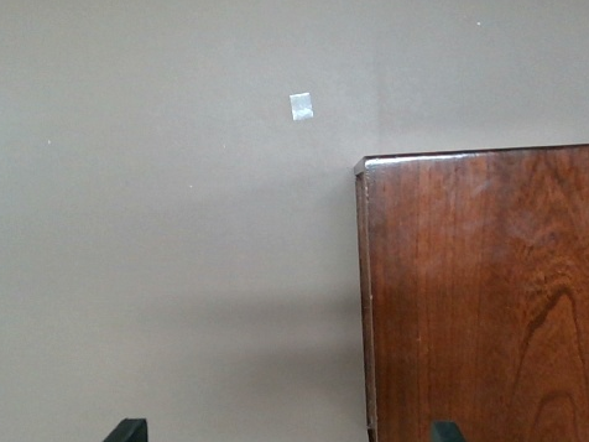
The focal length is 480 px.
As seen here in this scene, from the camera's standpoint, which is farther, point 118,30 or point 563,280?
point 118,30

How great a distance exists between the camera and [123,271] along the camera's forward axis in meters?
0.611

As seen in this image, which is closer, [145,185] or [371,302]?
[371,302]

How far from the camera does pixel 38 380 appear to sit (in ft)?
2.068

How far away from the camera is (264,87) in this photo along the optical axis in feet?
1.905

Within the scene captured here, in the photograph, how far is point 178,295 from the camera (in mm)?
608

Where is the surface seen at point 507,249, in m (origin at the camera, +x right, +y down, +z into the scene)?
(0.171, 0.023, 0.373)

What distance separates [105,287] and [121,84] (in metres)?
0.250

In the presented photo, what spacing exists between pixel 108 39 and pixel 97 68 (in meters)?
0.037

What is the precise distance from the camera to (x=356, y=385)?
59.9 cm

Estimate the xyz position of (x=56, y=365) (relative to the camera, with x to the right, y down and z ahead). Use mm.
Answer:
(-309, 189, 627)

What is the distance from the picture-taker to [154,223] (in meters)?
0.603

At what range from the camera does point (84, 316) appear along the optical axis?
61.9cm

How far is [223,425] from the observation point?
616 millimetres

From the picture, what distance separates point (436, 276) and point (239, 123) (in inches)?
12.51

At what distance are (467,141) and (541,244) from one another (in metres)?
0.228

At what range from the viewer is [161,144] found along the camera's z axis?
0.594m

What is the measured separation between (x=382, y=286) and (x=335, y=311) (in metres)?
0.221

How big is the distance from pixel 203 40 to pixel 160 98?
0.085m

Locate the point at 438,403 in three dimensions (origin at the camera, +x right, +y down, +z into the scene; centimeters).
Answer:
(12.1, 15.3, 38.7)

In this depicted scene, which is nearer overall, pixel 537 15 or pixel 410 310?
pixel 410 310
